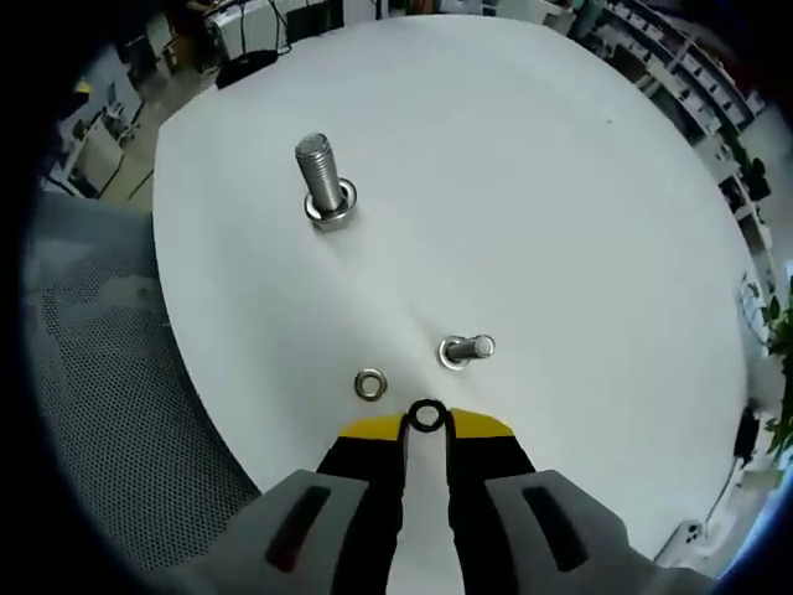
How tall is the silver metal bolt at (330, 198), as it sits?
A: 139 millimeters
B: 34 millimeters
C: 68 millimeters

C

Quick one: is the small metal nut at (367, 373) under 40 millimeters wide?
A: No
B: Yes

B

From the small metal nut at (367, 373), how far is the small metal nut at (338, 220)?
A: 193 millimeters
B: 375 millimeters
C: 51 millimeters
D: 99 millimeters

D

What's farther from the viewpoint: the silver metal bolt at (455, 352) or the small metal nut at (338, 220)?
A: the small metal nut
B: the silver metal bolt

A

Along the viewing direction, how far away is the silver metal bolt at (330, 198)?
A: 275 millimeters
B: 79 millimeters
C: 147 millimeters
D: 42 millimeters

C

